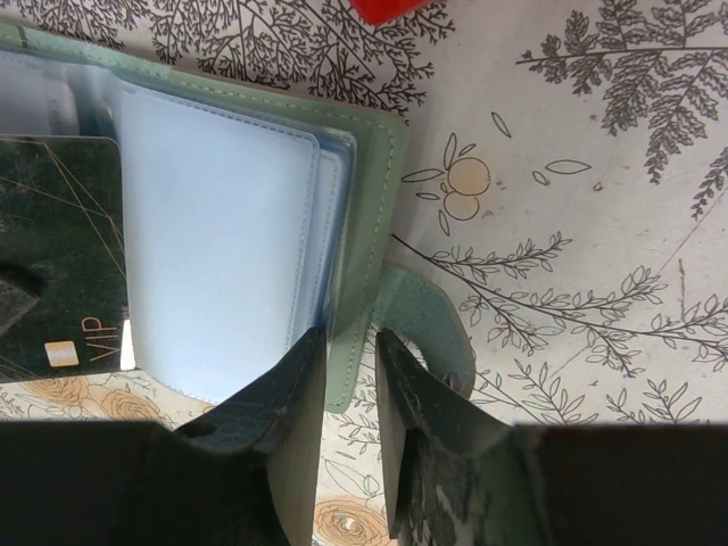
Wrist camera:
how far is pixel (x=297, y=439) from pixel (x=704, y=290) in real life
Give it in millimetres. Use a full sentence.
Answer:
Going straight from pixel (x=704, y=290) to pixel (x=297, y=439) covers 104 millimetres.
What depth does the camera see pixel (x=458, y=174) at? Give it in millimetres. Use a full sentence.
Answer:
Measured from the camera, pixel (x=458, y=174) is 119 millimetres away.
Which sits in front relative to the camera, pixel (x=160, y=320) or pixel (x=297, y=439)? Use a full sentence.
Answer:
Of pixel (x=160, y=320) and pixel (x=297, y=439), the one in front from the camera's view is pixel (x=297, y=439).
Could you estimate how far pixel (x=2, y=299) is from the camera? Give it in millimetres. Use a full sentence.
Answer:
The depth of pixel (x=2, y=299) is 136 millimetres.
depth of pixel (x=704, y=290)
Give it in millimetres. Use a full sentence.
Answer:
Pixel (x=704, y=290) sits 120 millimetres from the camera.
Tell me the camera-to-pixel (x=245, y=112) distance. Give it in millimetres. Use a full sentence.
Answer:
Relative to the camera, pixel (x=245, y=112) sits at a depth of 116 millimetres.
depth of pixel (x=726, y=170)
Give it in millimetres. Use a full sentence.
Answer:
The distance between the lens and pixel (x=726, y=170) is 105 millimetres.
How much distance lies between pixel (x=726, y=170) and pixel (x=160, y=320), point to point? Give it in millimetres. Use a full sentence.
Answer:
The distance from pixel (x=726, y=170) to pixel (x=160, y=320) is 154 millimetres.
